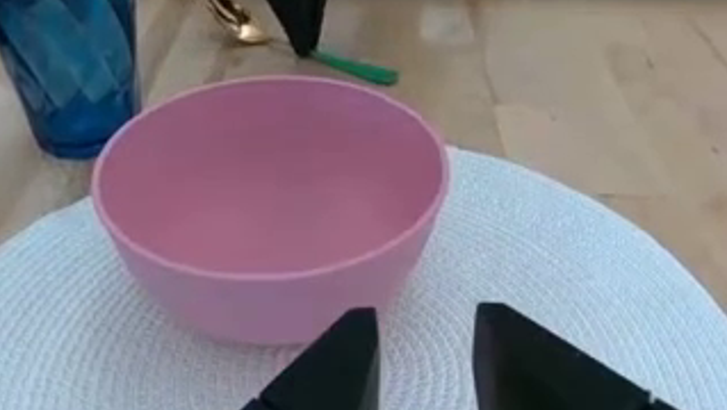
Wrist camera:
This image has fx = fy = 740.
Does the gold bowl at (229,14) lie farther from the camera than the surface at (112,80)? Reply YES or NO. Answer: YES
how much further back is the surface at (137,140) compared to the surface at (30,392)
(in centimeters) Round it. Answer: 5 cm
how far away is the surface at (85,80) from the camera in this shot
(in centimeters) Round it. Answer: 41 cm
Is the surface at (292,176) nearer than 23 cm to the camera or not? Reply YES or NO. Answer: NO
What's the z-distance of the surface at (35,185) from the camera, in centimeters? Round it. Answer: 42 cm
Depth of the surface at (238,342) from the viewer, in centimeters? Round it. Answer: 33 cm
The surface at (292,176) to the gold bowl at (229,14), how far, in centimeters? Round it. Answer: 27 cm
